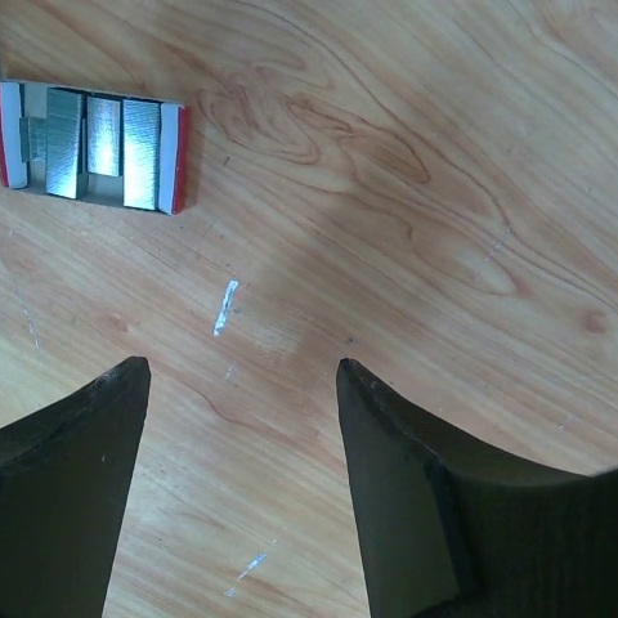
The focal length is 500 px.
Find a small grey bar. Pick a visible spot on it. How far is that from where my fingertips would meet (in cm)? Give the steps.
Where the fingertips would meet: pixel (241, 371), depth ≈ 14.9 cm
Small grey bar: pixel (142, 115), depth ≈ 16.8 cm
Forward = object depth − fingertip depth = 16.8 − 14.9 = 1.9 cm
Right of the fingertips ≈ -3.4 cm
Down from the fingertips ≈ -8.4 cm
Distance = √(forward² + right² + down²) = √(1.9² + (-3.4)² + (-8.4)²) = 9.3 cm
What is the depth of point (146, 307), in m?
0.21
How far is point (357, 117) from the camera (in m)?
0.16
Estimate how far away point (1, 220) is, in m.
0.20
